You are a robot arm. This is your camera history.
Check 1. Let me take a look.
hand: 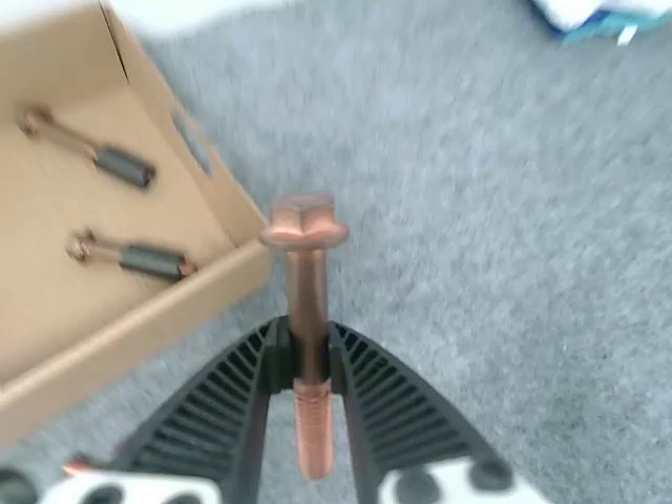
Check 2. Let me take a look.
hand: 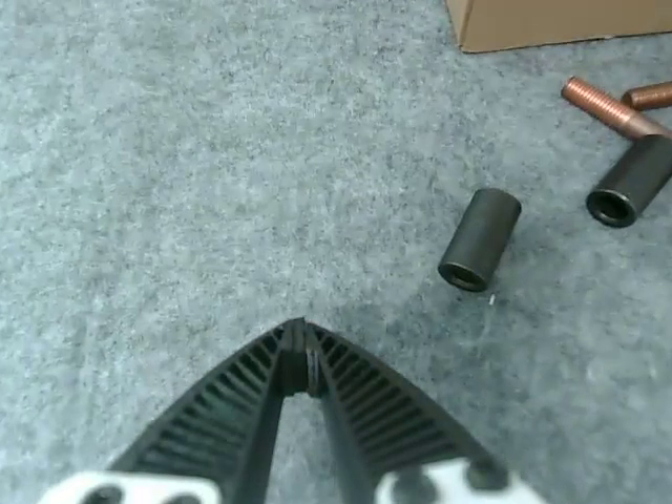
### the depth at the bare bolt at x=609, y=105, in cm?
19 cm

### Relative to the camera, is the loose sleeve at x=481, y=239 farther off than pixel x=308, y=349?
yes

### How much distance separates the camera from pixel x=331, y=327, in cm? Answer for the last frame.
17 cm

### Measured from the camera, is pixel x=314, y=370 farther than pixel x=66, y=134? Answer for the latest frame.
no

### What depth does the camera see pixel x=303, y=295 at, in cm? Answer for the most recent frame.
17 cm

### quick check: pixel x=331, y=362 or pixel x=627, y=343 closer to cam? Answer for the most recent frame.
pixel x=331, y=362

